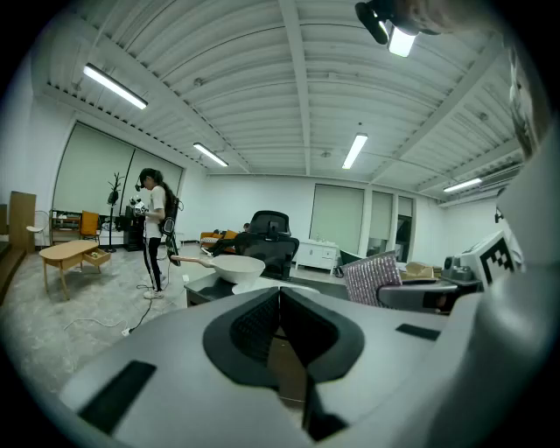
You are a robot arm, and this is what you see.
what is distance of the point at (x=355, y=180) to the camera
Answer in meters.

3.52

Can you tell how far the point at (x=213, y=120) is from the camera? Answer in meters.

1.99

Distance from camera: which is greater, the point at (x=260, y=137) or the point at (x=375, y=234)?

point at (x=375, y=234)

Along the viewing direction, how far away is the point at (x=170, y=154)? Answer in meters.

2.95

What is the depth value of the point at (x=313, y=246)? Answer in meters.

3.36

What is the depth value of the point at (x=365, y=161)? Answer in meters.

2.71

